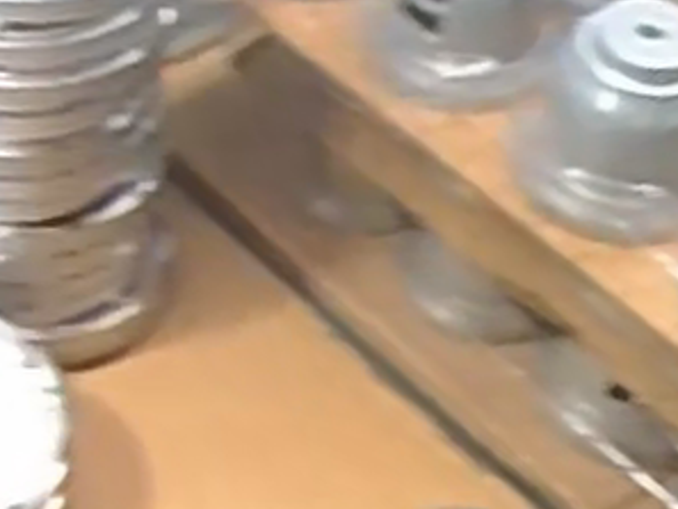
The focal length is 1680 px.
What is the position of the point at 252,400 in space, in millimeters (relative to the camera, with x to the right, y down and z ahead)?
(-47, 78, 902)

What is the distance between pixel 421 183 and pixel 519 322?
11.3 centimetres

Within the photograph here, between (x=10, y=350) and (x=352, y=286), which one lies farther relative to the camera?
(x=352, y=286)

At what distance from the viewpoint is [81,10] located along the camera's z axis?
2.348 ft

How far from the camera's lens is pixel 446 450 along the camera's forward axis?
89.3 centimetres

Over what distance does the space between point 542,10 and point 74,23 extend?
250mm

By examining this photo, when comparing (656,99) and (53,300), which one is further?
(53,300)

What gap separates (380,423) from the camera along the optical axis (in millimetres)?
902

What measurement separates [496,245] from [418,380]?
4.11 inches

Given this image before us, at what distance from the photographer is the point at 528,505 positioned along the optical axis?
0.874 metres

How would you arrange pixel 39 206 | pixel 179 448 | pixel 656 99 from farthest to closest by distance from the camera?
pixel 179 448 → pixel 39 206 → pixel 656 99

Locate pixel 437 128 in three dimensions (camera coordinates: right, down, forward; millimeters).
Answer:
(46, -60, 793)

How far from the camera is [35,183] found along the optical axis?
77.5cm

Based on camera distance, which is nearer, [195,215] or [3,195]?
[3,195]

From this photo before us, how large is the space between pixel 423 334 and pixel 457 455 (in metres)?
0.070

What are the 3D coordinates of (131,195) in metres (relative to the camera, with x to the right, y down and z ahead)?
(-0.105, -0.030, 0.844)

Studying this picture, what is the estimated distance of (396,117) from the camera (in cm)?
80.7

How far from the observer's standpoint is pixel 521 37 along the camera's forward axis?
2.770 feet

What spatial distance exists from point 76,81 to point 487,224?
228mm

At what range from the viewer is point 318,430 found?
35.33 inches

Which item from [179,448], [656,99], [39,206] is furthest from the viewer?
[179,448]

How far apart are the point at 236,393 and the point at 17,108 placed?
234 millimetres

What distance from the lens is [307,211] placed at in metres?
0.956
